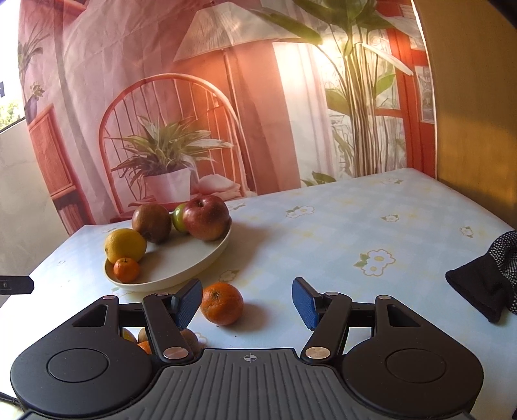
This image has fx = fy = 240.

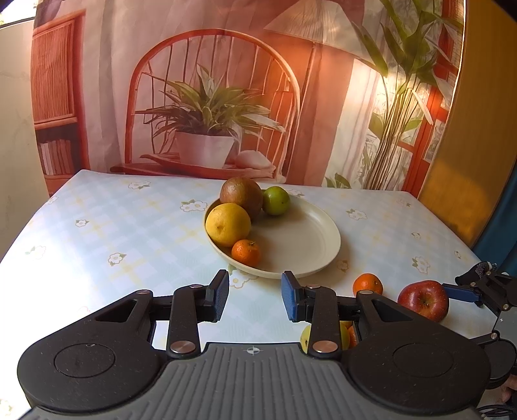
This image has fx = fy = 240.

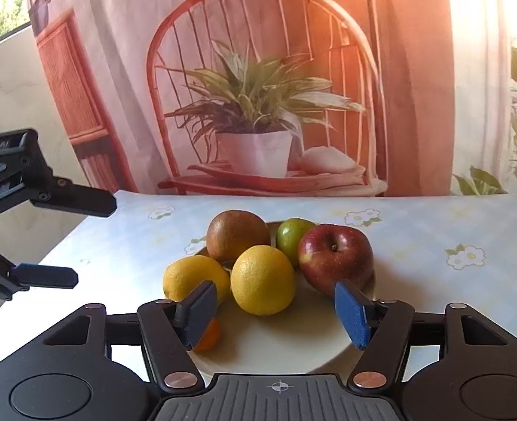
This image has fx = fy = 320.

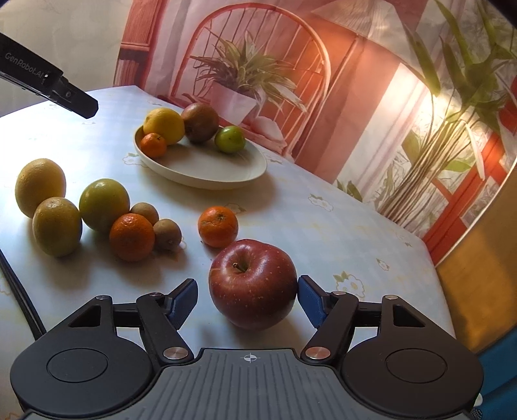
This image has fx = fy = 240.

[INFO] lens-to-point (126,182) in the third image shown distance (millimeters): 729
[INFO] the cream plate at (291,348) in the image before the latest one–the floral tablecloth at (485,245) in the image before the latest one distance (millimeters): 234
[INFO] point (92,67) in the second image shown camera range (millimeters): 368
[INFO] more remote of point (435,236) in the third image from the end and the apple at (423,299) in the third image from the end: point (435,236) in the third image from the end
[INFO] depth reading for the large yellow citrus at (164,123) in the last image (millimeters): 309
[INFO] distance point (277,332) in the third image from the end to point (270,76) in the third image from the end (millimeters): 462
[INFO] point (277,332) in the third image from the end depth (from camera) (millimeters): 213
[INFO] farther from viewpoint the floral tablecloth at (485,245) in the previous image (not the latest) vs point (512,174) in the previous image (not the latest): point (512,174) in the previous image (not the latest)
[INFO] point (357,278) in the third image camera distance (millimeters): 252
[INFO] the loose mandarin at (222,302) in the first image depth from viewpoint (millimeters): 197
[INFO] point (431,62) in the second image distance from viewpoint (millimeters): 417
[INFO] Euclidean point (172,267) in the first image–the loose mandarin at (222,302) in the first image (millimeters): 139
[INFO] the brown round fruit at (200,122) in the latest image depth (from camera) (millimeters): 350
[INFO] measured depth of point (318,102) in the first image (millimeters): 484
